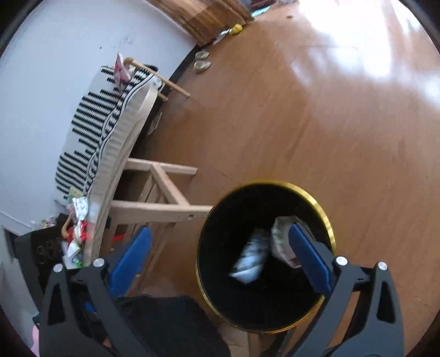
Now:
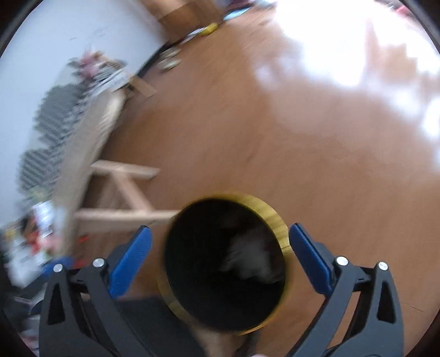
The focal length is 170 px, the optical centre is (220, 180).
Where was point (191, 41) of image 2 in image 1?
[222, 40]
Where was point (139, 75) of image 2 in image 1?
[171, 80]
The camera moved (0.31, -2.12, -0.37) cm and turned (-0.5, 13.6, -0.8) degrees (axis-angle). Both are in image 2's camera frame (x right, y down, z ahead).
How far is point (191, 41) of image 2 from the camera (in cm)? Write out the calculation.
Same point in image 1: (222, 40)
Lens distortion: too large to triangulate
Depth ≈ 136.3 cm
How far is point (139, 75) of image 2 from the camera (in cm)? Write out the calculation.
Same point in image 1: (171, 80)
Lens distortion: too large to triangulate
Depth ≈ 158.7 cm
